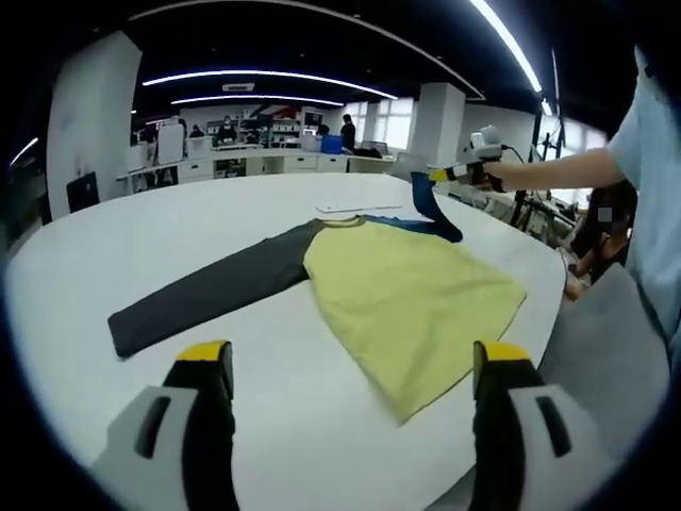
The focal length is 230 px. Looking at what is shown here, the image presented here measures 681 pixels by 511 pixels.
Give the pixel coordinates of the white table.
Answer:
[128, 229]

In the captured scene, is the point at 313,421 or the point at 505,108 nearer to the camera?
the point at 313,421

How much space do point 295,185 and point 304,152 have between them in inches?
77.87

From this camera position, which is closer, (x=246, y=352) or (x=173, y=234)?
(x=246, y=352)

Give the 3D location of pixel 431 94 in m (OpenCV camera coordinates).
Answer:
(1.700, -3.274, 3.659)

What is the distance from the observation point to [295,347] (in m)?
0.215

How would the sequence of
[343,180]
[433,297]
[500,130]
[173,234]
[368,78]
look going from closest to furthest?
[433,297] → [173,234] → [343,180] → [500,130] → [368,78]

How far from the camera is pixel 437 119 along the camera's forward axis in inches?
146.95

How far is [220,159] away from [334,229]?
2009 mm

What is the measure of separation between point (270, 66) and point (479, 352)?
562.4 centimetres

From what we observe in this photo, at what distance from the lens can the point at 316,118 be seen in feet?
15.929

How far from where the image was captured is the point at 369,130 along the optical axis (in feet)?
20.773

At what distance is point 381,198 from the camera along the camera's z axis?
2.652 feet

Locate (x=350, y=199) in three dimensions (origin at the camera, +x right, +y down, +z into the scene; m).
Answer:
(0.000, -0.168, 0.736)

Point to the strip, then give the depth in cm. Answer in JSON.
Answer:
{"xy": [356, 207], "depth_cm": 66.8}

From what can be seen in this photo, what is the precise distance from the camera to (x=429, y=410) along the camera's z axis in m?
0.160

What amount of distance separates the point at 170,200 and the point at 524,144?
5479mm

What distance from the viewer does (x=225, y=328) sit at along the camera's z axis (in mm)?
217

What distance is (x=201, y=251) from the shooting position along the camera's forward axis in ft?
1.138
